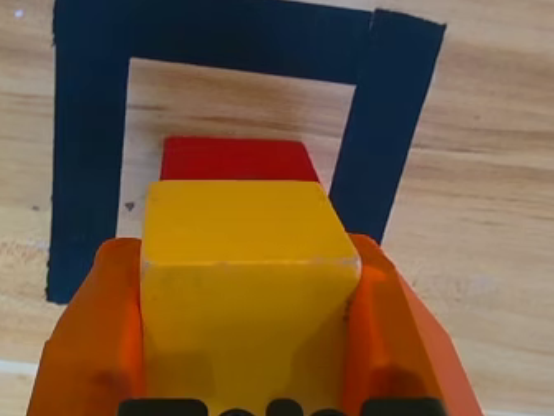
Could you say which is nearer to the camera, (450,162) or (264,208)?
(264,208)

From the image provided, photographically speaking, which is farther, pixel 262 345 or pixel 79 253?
pixel 79 253

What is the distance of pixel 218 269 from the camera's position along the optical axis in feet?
0.39

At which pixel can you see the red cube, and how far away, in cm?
(239, 159), 17.1 cm

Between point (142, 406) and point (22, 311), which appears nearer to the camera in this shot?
point (142, 406)

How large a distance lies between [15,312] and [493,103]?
0.528 ft

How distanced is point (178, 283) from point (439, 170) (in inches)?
4.18

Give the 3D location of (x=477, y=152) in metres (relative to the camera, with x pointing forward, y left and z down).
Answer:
(0.196, -0.058, -0.016)

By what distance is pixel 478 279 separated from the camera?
0.22 m

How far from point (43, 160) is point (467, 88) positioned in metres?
0.12

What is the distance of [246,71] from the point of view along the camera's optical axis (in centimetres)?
17.8

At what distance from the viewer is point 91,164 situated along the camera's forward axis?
0.18 metres

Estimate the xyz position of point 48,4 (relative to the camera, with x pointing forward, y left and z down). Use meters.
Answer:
(0.164, 0.060, -0.053)

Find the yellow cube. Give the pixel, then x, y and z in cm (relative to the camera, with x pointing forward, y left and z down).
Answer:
(248, 283), at (12.0, 0.6, 1.4)

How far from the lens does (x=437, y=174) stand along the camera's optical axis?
197 millimetres

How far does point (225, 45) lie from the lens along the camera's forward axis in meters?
0.17

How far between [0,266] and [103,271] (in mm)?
87

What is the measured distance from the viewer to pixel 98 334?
10.9 cm

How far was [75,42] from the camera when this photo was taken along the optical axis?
0.17 m
